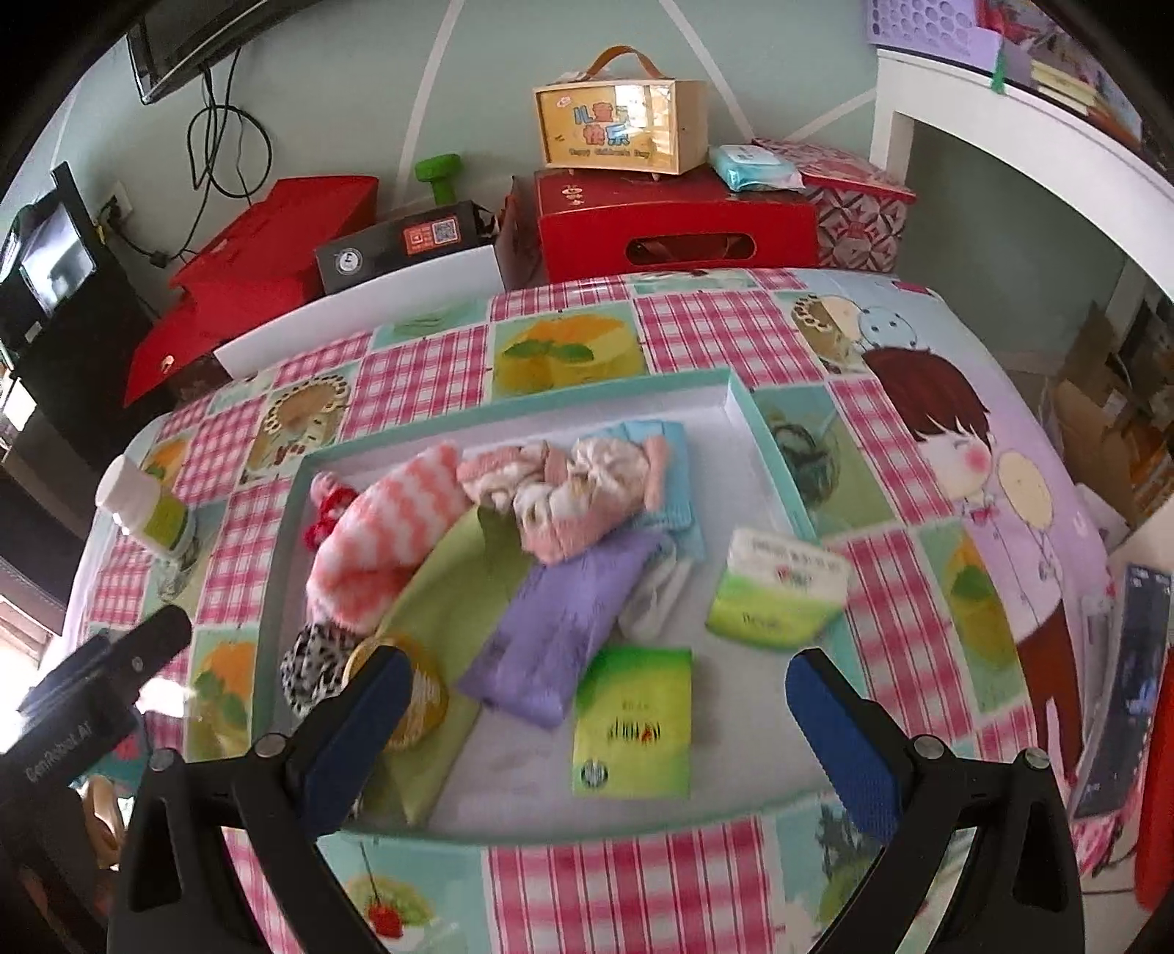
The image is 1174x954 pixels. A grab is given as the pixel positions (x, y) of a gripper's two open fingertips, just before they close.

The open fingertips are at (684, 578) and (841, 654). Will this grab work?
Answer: Yes

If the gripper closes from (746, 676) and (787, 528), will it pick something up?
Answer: Yes

